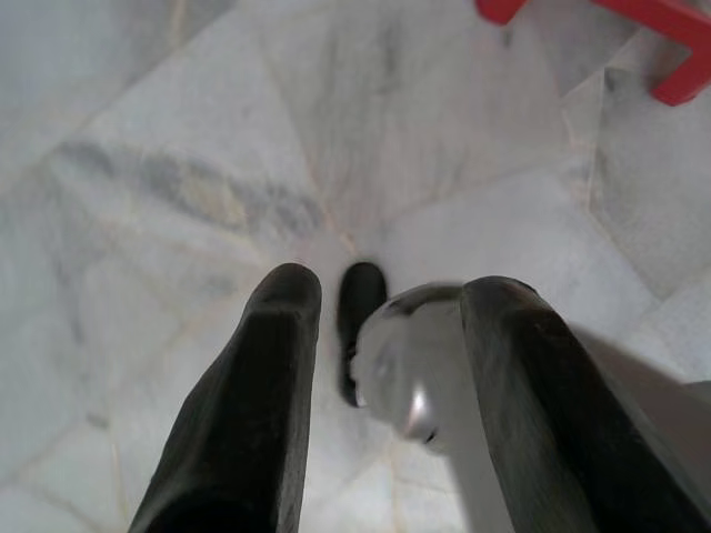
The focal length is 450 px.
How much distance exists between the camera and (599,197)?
0.650m

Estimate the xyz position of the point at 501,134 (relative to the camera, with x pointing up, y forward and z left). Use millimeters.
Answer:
(186, 645, -205)

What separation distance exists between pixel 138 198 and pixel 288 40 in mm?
309

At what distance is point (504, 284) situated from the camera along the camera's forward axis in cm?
9.4

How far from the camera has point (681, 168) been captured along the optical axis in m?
0.654

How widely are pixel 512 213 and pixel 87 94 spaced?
2.064ft

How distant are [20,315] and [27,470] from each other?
0.717ft

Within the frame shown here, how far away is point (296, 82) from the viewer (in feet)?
2.107

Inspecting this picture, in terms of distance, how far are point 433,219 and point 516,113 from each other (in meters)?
0.193

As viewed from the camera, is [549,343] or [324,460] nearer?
[549,343]

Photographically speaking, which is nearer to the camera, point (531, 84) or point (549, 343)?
point (549, 343)

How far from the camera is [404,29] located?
644mm

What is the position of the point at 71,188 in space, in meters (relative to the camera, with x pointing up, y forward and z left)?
(0.109, 0.642, 0.407)

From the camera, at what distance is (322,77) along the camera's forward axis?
64.3cm

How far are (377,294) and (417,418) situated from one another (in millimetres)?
422

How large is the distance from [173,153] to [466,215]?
0.423 m

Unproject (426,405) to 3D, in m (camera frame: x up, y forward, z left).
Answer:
(-0.063, 0.202, -0.030)

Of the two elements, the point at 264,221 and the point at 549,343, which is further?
the point at 264,221

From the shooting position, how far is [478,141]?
0.644 metres

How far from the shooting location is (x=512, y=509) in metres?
0.074

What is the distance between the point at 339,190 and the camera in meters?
0.641
